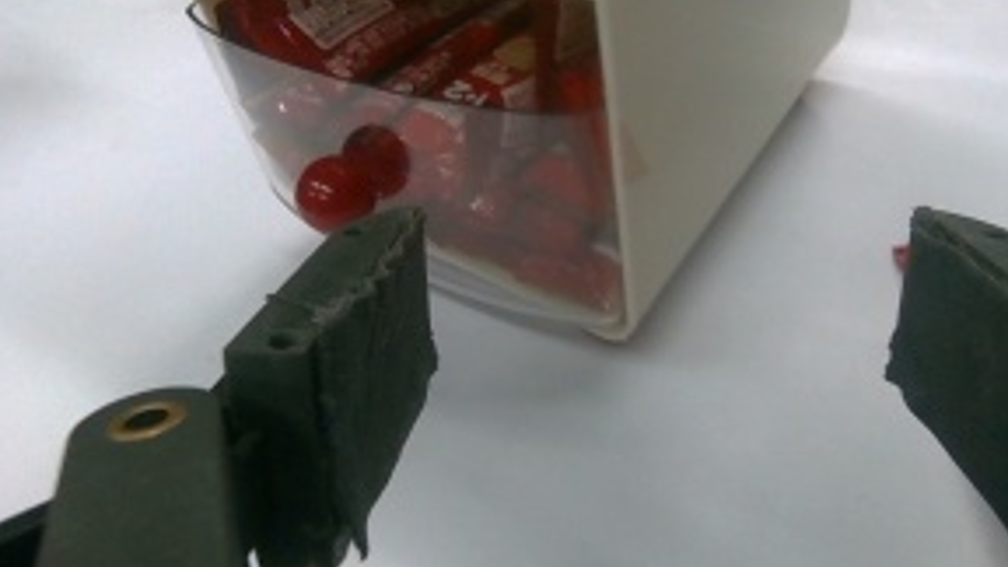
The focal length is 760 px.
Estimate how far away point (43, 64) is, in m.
0.357
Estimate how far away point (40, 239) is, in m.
0.254
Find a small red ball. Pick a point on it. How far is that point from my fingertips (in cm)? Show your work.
Where the fingertips would meet: at (653, 247), depth ≈ 11.2 cm
Small red ball: at (334, 194), depth ≈ 16.2 cm
Forward = object depth − fingertip depth = 16.2 − 11.2 = 5.0 cm
Right of the fingertips ≈ -6.4 cm
Down from the fingertips ≈ -0.8 cm
Distance = √(forward² + right² + down²) = √(5.0² + (-6.4)² + (-0.8)²) = 8.2 cm
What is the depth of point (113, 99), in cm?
32.3
